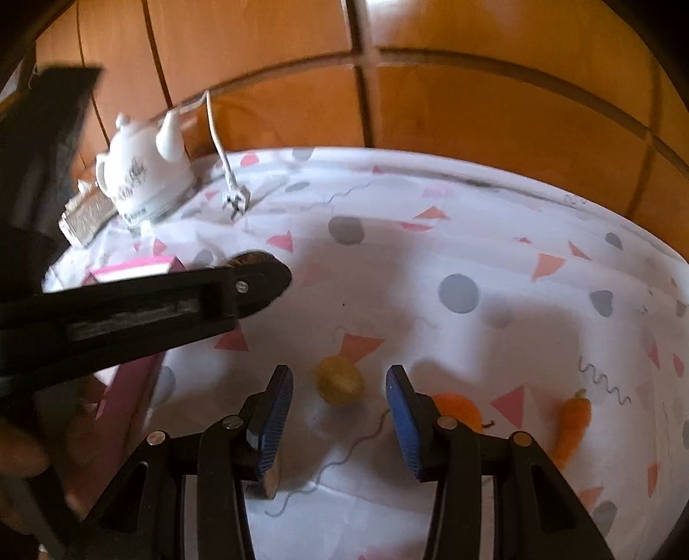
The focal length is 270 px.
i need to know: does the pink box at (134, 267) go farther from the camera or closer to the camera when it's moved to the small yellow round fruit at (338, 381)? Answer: Closer
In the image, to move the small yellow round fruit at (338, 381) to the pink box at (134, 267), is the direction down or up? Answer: Up
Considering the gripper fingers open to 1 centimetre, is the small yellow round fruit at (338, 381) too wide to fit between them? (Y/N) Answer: Y
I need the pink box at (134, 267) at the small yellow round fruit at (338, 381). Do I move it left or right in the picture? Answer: Right
